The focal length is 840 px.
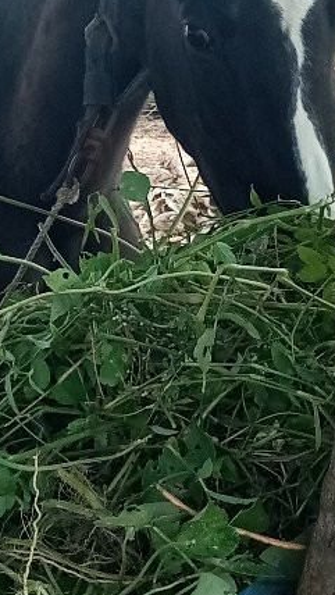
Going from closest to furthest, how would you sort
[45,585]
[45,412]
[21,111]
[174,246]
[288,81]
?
1. [45,585]
2. [45,412]
3. [174,246]
4. [288,81]
5. [21,111]

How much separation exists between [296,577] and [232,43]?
4.30ft

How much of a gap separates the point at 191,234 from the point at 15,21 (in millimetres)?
1414

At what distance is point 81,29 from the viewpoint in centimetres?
222

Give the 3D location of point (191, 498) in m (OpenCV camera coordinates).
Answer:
(0.02, 0.19, 0.82)

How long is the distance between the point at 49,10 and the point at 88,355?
166 centimetres

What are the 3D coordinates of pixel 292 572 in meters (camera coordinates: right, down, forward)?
(0.12, 0.26, 0.84)

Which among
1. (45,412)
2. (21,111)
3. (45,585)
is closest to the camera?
(45,585)

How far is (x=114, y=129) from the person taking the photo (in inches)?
91.7

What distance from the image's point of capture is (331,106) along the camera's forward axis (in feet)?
6.18

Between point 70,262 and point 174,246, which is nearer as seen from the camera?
point 174,246

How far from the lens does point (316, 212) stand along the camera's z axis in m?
1.14

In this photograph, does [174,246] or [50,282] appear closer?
[50,282]

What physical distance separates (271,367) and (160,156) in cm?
494

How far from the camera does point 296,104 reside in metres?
1.78

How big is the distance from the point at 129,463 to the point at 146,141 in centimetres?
543

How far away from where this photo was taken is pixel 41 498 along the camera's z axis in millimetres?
809

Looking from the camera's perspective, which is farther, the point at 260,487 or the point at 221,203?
the point at 221,203

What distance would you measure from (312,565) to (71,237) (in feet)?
5.83

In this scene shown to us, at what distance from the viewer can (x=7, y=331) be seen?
3.06ft

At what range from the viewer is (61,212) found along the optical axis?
7.63ft

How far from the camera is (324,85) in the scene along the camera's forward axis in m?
1.85

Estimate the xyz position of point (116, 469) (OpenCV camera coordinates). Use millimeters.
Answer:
(-53, 174, 870)
